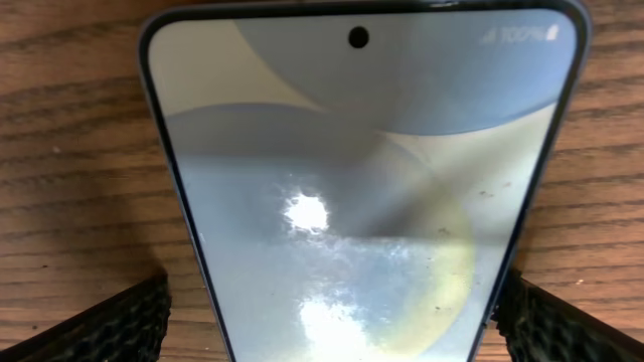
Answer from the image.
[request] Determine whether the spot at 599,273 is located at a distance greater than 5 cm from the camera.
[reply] Yes
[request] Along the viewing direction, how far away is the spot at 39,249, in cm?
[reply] ~8.8 cm
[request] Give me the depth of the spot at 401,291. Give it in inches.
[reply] ~3.4 in
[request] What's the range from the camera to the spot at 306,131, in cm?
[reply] ~6.2 cm
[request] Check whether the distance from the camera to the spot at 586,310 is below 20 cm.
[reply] Yes
